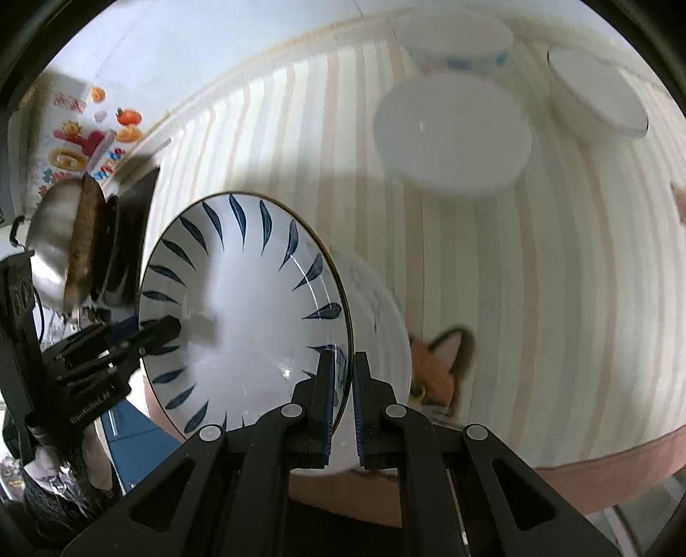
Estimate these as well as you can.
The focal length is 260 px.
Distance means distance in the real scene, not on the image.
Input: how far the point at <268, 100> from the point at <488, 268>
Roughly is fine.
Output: roughly 34 centimeters
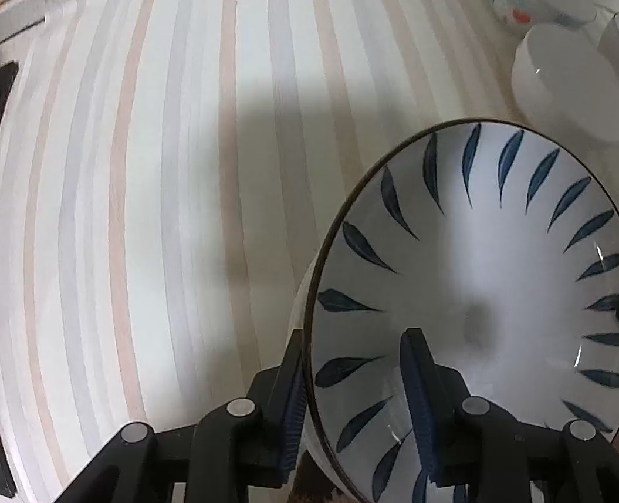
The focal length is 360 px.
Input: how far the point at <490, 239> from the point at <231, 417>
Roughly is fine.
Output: roughly 13 centimeters
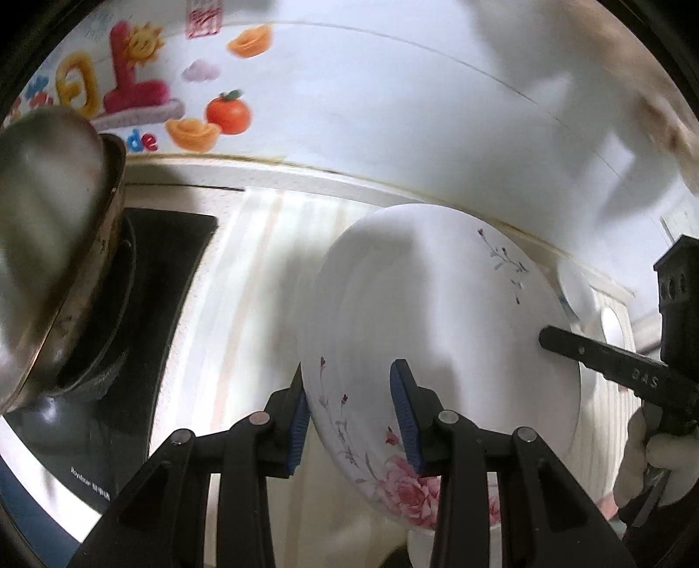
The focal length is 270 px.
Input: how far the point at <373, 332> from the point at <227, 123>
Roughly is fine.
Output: roughly 32 centimeters
